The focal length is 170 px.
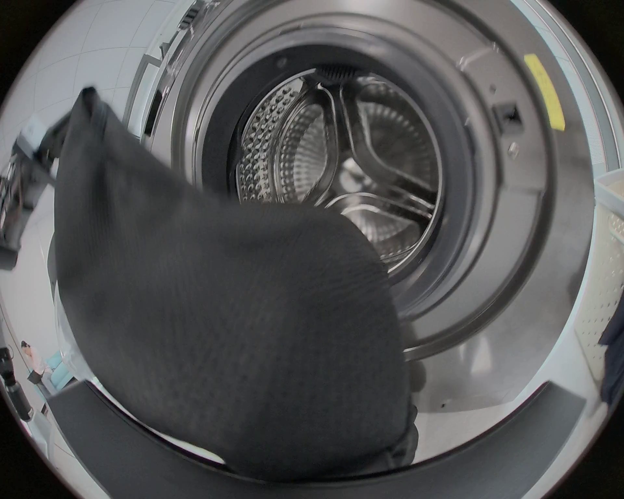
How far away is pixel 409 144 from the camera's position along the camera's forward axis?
302 millimetres

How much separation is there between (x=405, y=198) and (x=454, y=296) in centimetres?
29.6

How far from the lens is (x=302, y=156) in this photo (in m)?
0.432

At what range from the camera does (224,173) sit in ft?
0.765

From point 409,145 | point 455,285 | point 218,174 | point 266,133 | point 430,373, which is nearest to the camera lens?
point 455,285

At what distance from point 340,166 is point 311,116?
16.5cm

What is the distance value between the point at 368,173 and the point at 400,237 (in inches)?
6.93

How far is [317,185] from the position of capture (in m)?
0.427

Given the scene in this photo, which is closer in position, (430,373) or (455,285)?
(455,285)

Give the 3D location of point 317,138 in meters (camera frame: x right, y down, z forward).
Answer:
(0.015, -0.285, 0.387)

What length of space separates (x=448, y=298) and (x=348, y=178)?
341 mm

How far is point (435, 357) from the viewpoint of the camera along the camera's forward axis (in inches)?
5.83

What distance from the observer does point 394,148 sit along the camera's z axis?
12.47 inches

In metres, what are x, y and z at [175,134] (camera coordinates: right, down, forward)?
(-0.212, -0.179, 0.185)

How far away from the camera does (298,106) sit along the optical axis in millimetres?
364

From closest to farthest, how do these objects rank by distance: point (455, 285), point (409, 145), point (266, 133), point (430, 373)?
point (455, 285)
point (430, 373)
point (409, 145)
point (266, 133)

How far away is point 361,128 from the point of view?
32.0cm

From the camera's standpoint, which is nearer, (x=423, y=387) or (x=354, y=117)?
(x=423, y=387)

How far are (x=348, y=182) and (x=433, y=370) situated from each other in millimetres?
400

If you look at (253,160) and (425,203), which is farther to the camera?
(253,160)

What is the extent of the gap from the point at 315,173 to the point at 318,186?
0.036 m

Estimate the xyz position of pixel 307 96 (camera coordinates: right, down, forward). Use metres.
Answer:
(-0.011, -0.393, 0.342)

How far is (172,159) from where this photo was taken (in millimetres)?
211
